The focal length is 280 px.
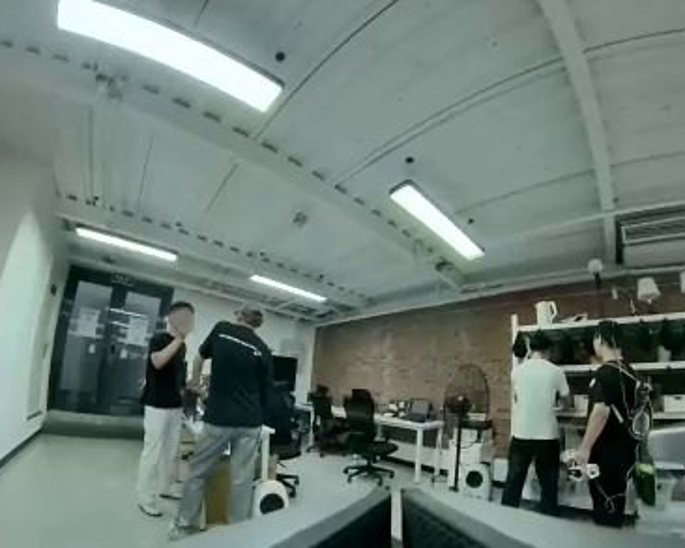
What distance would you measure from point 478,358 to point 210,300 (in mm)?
4830

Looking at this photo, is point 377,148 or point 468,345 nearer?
point 377,148

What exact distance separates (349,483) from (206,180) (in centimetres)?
362.9

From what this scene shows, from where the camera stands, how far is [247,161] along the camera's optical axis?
7.203 feet

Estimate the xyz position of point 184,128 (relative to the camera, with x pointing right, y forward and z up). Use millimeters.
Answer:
(-1113, 1914, 1060)

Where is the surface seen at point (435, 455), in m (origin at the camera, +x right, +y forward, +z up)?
(1.228, 3.172, -2.457)

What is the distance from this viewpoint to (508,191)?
2.314 metres

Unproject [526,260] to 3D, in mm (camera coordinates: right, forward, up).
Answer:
(2370, 3274, 279)

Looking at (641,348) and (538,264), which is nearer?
(641,348)

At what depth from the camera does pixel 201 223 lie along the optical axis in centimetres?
353.9

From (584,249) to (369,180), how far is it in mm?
2645

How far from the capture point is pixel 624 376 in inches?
45.86

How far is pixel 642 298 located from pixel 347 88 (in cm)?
299.0

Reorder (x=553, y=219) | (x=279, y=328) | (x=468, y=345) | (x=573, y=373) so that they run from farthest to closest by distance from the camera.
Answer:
(x=279, y=328) > (x=468, y=345) > (x=553, y=219) > (x=573, y=373)

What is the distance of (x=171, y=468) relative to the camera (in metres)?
1.942

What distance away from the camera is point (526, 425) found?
5.590ft

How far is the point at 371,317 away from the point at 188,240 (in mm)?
3290

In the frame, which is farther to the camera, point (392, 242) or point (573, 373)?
point (392, 242)

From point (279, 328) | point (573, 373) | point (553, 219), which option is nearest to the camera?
point (573, 373)

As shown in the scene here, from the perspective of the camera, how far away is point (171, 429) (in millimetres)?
1983

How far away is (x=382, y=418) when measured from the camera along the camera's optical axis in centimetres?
369.3

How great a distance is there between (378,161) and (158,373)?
243.5 centimetres

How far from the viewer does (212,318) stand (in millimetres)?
5284
